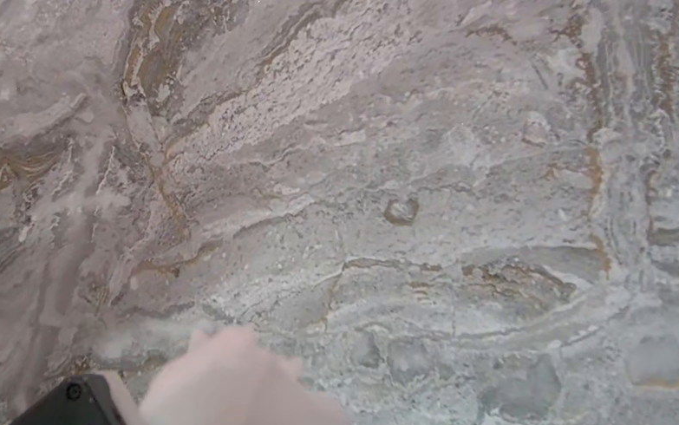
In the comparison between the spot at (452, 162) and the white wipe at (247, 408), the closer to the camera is the white wipe at (247, 408).
